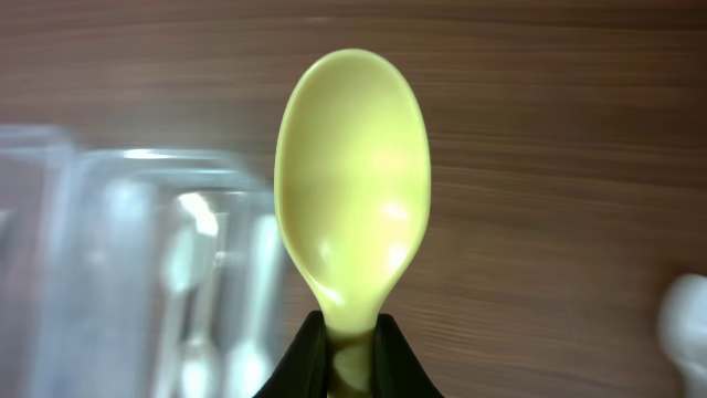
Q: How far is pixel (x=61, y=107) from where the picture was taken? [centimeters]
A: Roughly 37.2 cm.
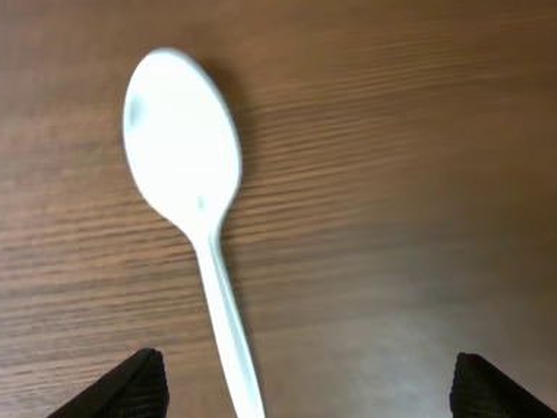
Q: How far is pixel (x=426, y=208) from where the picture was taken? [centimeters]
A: Roughly 19.9 cm.
